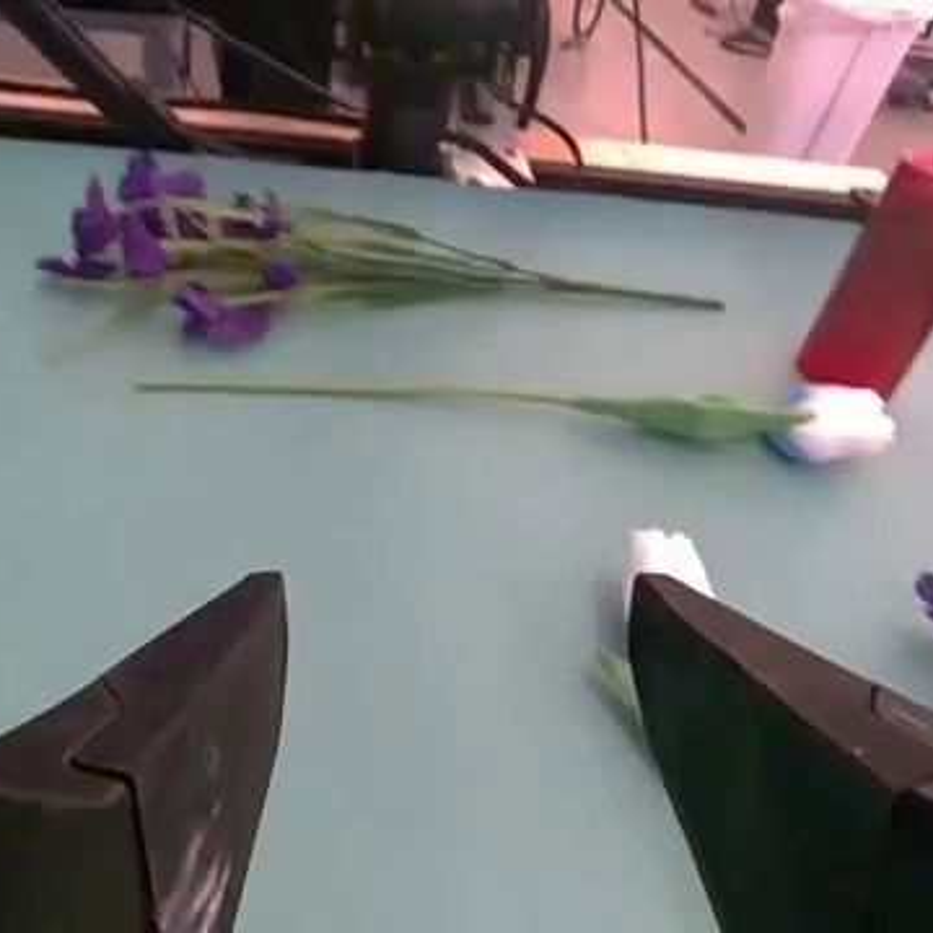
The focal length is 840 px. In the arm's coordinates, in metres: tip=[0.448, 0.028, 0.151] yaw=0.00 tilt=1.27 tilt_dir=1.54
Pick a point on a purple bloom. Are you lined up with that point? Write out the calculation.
Purple bloom: at (221, 325)
Spot straight below the gripper: below the picture
Offset right in the picture ~ -0.078 m
Offset up in the picture ~ 0.289 m
Picture right, in the arm's axes = (cos(yaw), sin(yaw)) = (cos(0.00), sin(0.00)) = (1.000, 0.000)
Picture up, in the arm's axes = (-sin(yaw), cos(yaw)) = (0.000, 1.000)
Move = offset right * picture right + offset up * picture up = -0.078 * (1.000, 0.000) + 0.289 * (0.000, 1.000) = (-0.078, 0.289) m
New position = tip + move = (0.448, 0.028) + (-0.078, 0.289) = (0.370, 0.317) m
Distance to move = sqrt((-0.078)**2 + 0.289**2) = 0.299 m
Lined up (within 0.02 m)? 0.299 >= 0.02, so no
